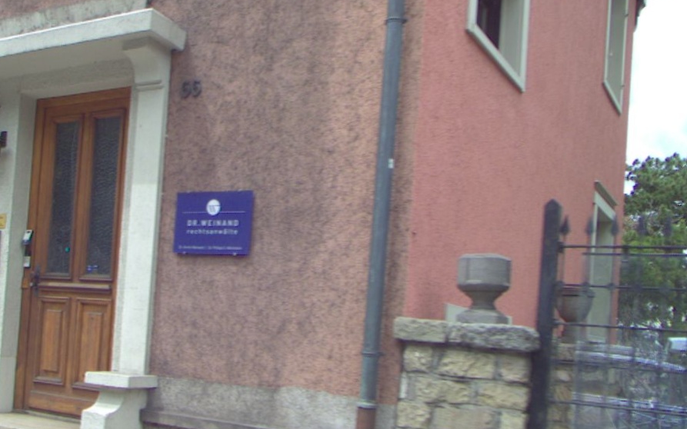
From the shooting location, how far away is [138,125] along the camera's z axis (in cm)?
540

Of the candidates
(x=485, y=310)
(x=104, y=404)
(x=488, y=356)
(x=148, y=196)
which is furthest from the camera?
(x=148, y=196)

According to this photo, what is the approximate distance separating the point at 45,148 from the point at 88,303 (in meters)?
1.34

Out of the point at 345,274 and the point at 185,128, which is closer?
the point at 345,274

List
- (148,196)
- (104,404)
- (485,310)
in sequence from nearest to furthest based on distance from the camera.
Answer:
1. (485,310)
2. (104,404)
3. (148,196)

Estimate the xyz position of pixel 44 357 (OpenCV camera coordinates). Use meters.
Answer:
(-2.39, 1.08, 5.74)

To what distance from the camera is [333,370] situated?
179 inches

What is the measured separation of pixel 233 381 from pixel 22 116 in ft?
9.35

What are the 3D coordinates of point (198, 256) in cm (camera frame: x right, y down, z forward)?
(-97, 26, 504)

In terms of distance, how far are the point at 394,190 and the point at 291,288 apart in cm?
86

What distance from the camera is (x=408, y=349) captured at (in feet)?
14.2

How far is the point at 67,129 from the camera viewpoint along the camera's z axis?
235 inches

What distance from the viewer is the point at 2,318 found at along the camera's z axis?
5.72 m

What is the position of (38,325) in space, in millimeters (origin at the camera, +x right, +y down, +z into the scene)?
(-2459, 848, 5815)

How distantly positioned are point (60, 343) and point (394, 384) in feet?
9.21

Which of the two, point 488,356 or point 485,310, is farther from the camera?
point 485,310

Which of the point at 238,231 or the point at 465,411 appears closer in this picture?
the point at 465,411

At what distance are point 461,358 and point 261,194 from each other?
1.64 m

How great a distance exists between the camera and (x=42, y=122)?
6072 millimetres

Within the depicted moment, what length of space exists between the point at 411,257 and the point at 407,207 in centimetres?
29

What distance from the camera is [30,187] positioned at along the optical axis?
597 cm

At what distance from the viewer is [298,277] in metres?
4.74

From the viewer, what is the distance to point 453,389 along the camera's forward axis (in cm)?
422
